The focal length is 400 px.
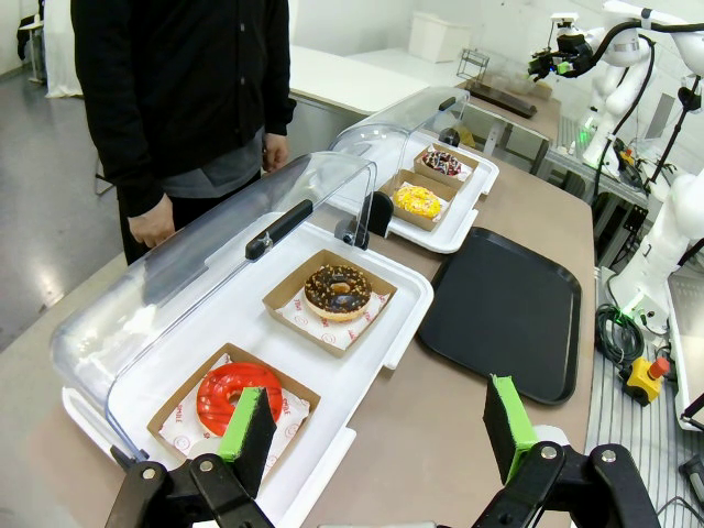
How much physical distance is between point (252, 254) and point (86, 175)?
2.415 meters

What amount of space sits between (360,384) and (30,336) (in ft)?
4.670

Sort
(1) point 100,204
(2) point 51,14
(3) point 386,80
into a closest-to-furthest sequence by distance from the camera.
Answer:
(3) point 386,80, (1) point 100,204, (2) point 51,14

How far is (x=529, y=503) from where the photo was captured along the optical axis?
2.87 inches

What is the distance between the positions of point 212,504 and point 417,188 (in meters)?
0.746

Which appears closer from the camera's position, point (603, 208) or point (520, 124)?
point (520, 124)

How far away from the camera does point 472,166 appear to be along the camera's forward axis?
37.59 inches

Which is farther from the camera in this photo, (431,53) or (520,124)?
(431,53)

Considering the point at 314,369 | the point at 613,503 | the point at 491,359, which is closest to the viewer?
the point at 613,503

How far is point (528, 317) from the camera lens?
0.615 metres

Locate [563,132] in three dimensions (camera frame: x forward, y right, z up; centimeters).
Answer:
(182.8, 112.6, 73.0)

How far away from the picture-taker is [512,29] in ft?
7.955

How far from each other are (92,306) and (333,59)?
5.211 feet

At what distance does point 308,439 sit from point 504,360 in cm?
30.7

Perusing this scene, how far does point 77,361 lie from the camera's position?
25.5 centimetres

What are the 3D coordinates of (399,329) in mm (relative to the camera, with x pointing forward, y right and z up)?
(541, 66, -82)

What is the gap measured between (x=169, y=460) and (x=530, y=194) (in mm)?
959

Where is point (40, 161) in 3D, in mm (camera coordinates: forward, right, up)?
(2104, -2176, 760)

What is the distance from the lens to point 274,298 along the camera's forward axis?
51.8cm

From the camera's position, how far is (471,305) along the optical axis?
2.009 feet

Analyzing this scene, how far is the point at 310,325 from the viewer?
1.698 ft

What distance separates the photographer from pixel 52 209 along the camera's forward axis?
1.773 meters

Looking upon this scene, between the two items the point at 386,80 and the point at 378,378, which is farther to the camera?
the point at 386,80
